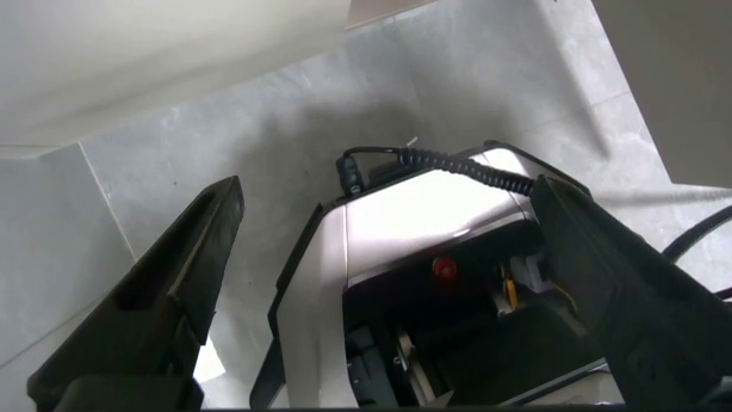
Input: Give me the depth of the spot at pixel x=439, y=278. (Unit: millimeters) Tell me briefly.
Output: Somewhere near 471 millimeters.
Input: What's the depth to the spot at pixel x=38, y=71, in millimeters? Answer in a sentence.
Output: That's 251 millimeters.
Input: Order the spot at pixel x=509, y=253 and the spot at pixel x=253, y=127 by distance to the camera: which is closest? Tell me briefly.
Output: The spot at pixel x=509, y=253, I think.
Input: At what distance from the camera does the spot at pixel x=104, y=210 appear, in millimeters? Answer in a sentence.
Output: The depth is 612 millimeters.
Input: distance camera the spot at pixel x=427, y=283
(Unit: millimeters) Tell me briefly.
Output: 470 millimeters or so.
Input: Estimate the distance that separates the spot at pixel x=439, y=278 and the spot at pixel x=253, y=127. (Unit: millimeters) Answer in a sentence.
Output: That's roughly 381 millimeters.
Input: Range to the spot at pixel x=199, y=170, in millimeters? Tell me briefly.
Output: 631 millimeters, roughly.
